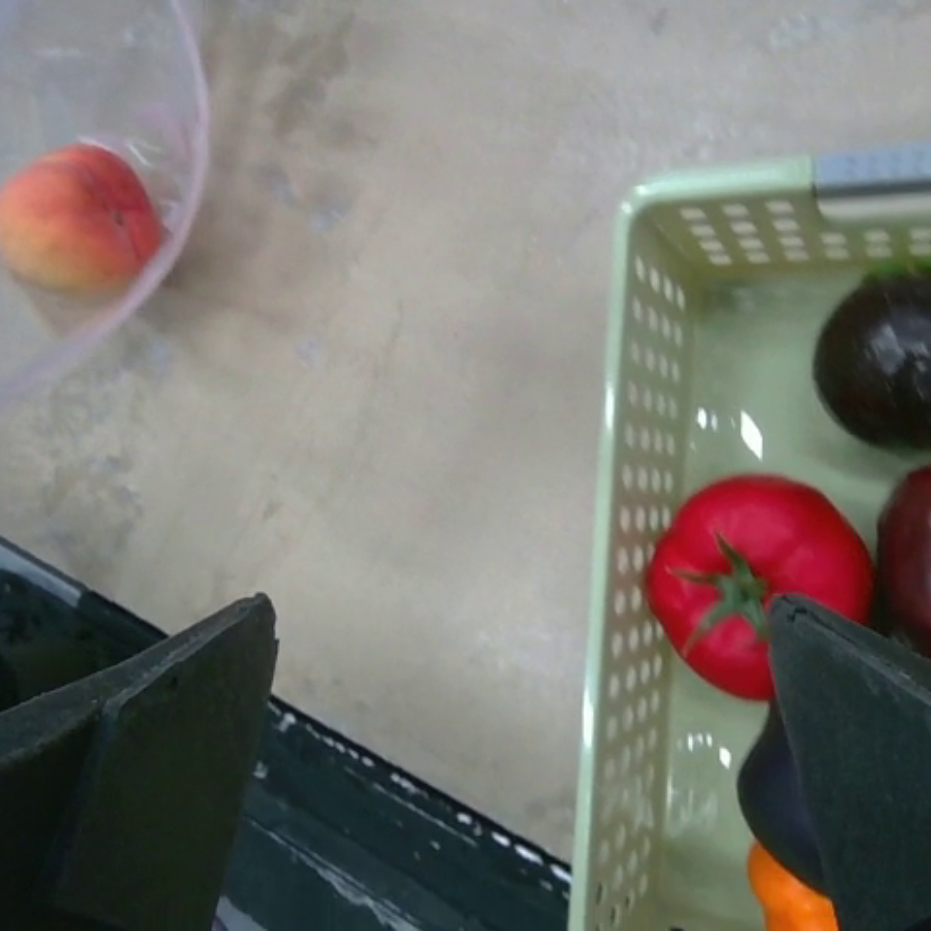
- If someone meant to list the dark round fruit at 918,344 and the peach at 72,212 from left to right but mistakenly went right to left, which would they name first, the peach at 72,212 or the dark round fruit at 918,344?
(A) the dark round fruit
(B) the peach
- (A) the dark round fruit
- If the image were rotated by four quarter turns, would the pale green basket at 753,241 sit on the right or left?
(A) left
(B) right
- (B) right
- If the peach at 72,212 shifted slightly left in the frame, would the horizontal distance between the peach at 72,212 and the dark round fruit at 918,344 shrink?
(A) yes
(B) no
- (B) no
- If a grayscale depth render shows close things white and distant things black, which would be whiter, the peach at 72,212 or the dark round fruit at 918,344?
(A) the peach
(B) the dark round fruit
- (B) the dark round fruit
